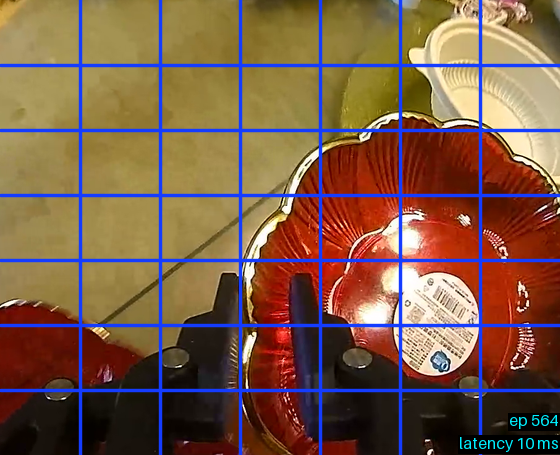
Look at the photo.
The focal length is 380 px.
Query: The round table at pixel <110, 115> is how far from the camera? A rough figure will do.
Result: 0.24 m
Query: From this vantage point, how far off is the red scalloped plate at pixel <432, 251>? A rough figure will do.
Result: 0.16 m
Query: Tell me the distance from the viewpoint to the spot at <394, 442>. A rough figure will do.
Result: 0.06 m
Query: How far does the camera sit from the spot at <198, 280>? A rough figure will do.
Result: 0.21 m
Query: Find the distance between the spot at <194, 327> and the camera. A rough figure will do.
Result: 0.09 m
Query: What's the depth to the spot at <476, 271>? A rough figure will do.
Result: 0.16 m
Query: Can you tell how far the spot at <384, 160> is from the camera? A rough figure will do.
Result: 0.16 m
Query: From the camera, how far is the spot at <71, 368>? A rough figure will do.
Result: 0.13 m
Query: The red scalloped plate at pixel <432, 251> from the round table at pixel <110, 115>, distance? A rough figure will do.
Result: 0.22 m
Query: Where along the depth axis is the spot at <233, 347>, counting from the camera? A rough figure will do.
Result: 0.09 m
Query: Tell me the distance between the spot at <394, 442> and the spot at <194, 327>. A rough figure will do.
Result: 0.06 m
